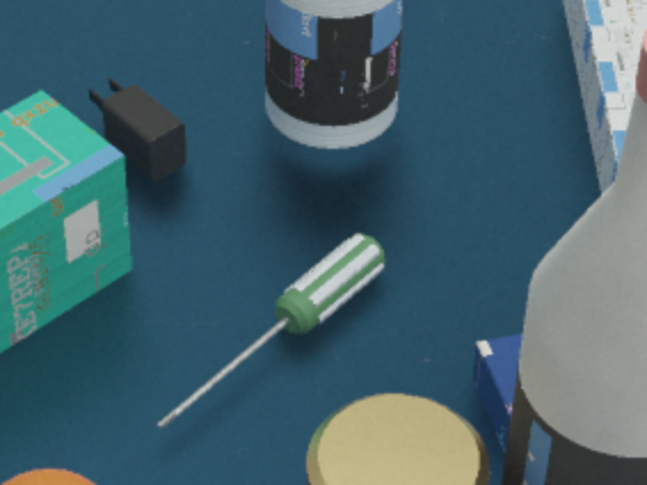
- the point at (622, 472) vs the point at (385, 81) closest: the point at (622, 472)
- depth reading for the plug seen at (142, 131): 97 cm
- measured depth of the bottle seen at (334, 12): 95 cm
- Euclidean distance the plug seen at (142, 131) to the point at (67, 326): 11 cm
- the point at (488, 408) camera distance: 89 cm
